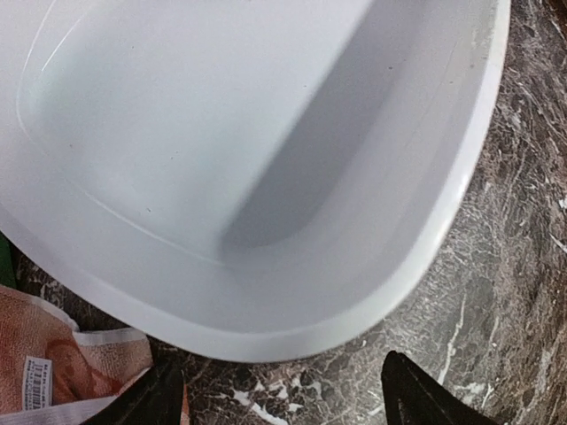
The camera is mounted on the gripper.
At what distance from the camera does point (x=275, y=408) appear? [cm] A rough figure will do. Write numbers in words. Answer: fourteen centimetres
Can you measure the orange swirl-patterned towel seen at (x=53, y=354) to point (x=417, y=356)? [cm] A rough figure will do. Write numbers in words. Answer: twenty centimetres
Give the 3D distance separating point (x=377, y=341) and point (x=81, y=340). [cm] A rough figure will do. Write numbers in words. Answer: sixteen centimetres
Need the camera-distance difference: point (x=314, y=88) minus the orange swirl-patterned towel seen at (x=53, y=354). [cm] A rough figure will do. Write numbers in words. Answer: five centimetres
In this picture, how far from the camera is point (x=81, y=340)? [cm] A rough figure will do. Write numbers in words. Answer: twelve centimetres
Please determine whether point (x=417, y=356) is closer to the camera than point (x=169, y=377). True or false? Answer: false
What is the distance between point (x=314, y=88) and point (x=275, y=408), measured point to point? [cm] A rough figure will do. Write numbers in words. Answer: eighteen centimetres
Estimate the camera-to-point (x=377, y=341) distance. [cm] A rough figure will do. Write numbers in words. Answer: fifteen centimetres
